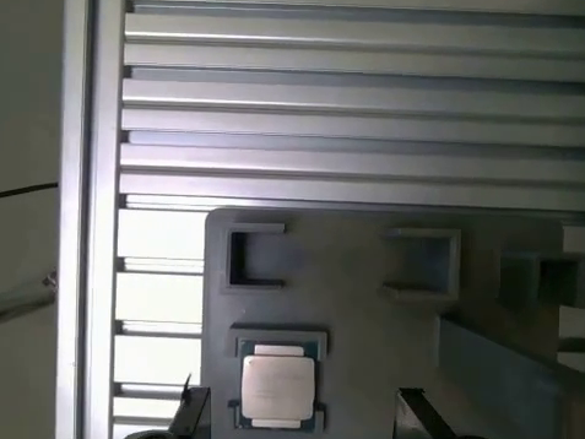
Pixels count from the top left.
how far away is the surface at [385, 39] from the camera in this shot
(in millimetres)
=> ~308 mm
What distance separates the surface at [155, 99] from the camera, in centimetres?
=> ~30.1 cm
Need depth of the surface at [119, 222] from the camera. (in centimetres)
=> ~29.7 cm
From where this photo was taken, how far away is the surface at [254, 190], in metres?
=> ~0.301 m
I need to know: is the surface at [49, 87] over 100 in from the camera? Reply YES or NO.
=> NO
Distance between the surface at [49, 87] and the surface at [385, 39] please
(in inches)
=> ~41.2 in
